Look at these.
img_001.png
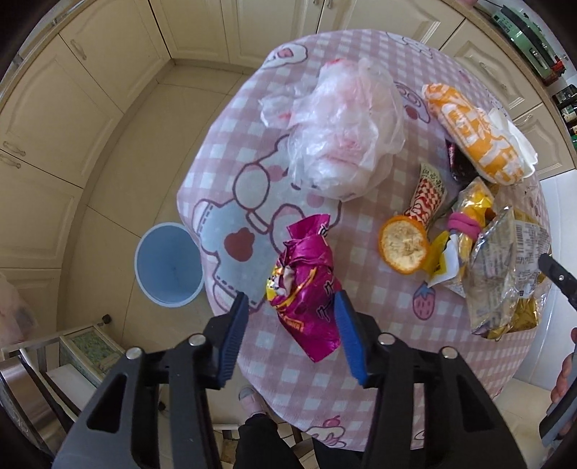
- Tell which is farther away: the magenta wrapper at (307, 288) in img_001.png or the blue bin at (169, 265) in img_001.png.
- the blue bin
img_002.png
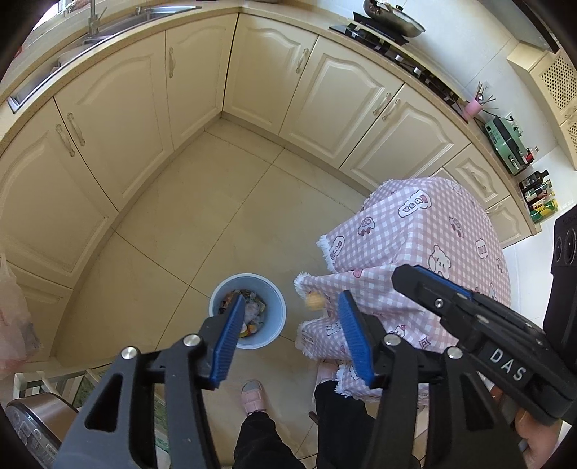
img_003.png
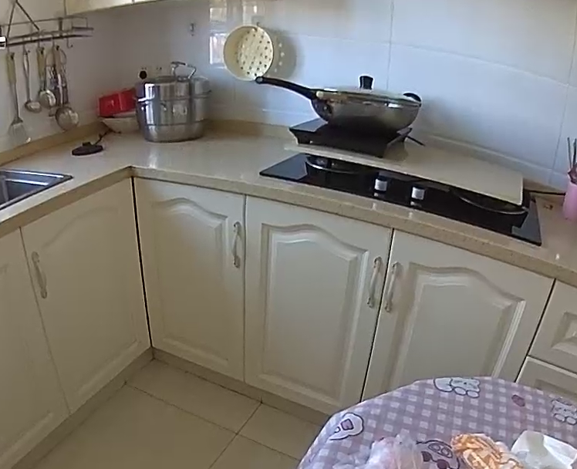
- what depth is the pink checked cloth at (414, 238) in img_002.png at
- 374 mm
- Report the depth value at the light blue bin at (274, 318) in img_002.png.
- 761 mm
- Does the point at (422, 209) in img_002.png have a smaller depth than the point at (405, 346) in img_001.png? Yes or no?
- no
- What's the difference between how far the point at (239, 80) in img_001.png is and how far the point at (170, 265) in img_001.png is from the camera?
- 156 mm
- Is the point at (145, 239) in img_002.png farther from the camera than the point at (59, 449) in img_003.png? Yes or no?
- no
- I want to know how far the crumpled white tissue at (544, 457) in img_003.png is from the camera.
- 489 mm
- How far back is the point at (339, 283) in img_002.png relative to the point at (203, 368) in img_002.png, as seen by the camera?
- 424 mm
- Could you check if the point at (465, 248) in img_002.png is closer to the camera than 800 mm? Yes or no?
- yes
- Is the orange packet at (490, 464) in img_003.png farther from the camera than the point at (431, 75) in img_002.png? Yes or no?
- no
